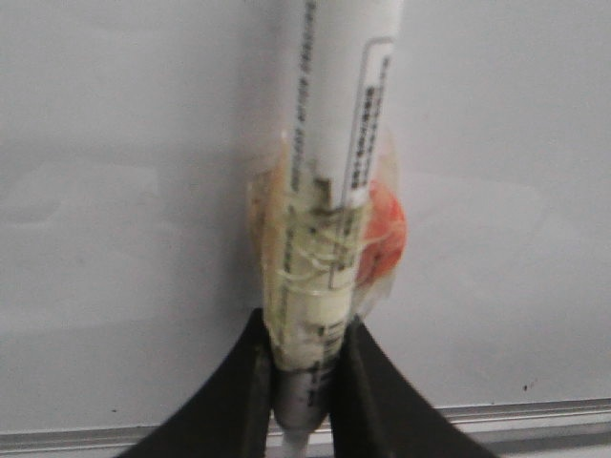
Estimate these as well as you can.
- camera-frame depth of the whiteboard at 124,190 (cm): 9.7
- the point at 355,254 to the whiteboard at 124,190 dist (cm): 4.9
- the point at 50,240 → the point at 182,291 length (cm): 3.1
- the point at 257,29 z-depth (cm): 8.4
